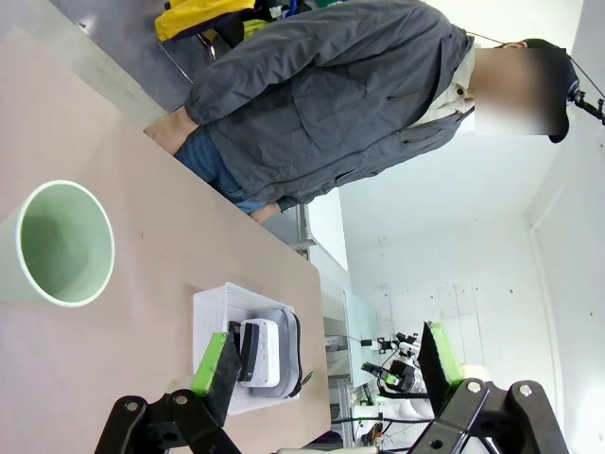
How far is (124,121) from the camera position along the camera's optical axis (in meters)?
0.47

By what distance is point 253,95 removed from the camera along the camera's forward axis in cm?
59.4

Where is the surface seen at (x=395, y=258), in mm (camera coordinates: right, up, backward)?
(992, -284, -3585)

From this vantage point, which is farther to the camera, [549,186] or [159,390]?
[549,186]

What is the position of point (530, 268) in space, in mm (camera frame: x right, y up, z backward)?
(2311, -364, -2935)

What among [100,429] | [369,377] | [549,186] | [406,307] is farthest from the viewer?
[406,307]

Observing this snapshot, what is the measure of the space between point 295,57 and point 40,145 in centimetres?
43.0

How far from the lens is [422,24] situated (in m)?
0.53

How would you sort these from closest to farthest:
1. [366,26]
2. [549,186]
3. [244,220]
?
[366,26]
[244,220]
[549,186]

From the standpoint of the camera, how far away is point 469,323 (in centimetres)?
301.4

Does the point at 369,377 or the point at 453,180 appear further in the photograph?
the point at 453,180

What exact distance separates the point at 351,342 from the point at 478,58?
1.71 meters

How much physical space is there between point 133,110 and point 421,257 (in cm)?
300.6

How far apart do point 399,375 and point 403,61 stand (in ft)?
2.69

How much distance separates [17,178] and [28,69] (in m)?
0.15

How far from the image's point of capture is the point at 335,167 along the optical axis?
2.517ft

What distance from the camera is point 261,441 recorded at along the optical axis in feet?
2.09

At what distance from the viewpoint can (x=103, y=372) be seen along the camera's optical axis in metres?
0.35

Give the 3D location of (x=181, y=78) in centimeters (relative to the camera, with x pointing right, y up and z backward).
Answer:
(-79.9, 101.0, -200.8)

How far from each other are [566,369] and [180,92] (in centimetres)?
398.7

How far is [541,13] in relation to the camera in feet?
5.59

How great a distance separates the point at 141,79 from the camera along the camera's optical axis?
5.329ft

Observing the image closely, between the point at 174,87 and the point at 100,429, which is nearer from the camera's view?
the point at 100,429
